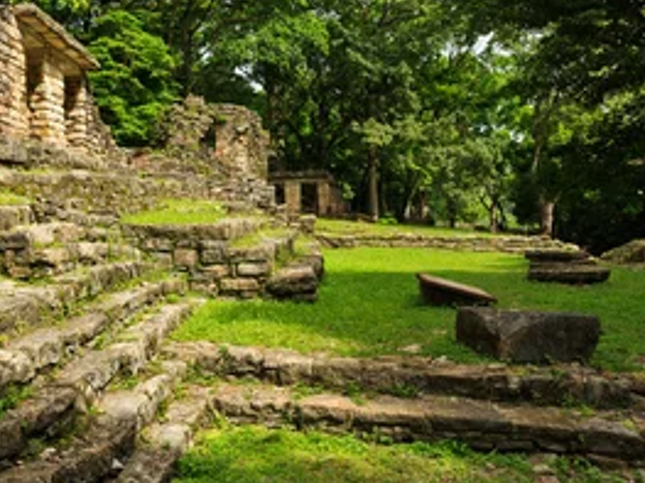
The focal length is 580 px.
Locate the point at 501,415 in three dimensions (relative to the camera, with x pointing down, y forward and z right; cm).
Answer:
(129, 493, 122)

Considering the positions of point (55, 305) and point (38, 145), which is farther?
point (38, 145)

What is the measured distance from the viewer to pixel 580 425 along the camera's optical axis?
4890 mm

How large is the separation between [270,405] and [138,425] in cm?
124

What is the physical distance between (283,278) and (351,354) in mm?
2510

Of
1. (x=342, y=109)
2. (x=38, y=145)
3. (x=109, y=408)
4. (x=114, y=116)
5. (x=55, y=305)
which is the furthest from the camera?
(x=342, y=109)

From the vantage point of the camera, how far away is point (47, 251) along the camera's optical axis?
5.28 meters

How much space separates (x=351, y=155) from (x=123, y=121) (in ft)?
65.7

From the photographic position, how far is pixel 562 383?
5374mm

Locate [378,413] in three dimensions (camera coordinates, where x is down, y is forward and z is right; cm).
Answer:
(134, 487, 35)

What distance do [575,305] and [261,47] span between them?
1919cm

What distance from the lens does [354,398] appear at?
5153mm

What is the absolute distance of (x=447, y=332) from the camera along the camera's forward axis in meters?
6.84

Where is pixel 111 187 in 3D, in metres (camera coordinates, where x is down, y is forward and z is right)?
(-0.89, 9.04, -3.53)

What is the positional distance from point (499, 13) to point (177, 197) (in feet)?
24.9

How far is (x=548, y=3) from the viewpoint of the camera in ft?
40.9

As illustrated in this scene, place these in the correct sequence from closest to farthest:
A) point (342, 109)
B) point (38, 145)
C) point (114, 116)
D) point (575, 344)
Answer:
point (575, 344) < point (38, 145) < point (114, 116) < point (342, 109)

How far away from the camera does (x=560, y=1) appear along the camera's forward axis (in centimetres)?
1235

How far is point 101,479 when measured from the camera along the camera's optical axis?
339 centimetres

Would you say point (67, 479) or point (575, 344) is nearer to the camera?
point (67, 479)

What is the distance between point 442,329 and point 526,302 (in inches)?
97.6

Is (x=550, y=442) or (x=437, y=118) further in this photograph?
(x=437, y=118)

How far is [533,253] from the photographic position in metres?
15.3
